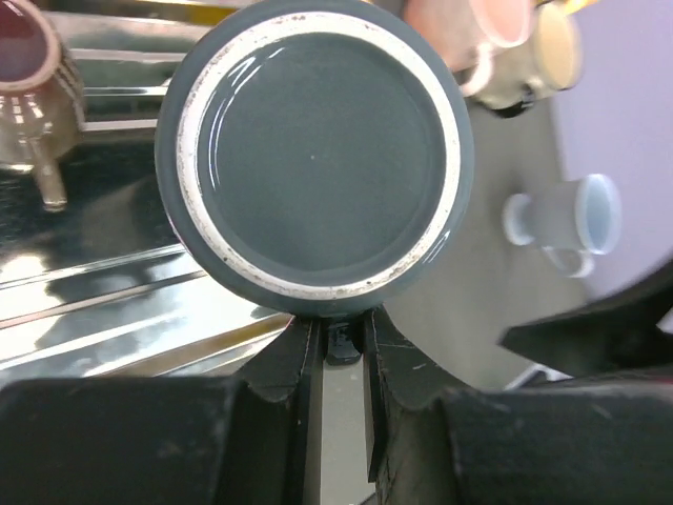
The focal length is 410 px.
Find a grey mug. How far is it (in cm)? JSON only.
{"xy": [317, 158], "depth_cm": 10.0}
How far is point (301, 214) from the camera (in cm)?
10.1
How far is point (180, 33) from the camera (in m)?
0.29
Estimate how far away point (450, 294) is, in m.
0.44
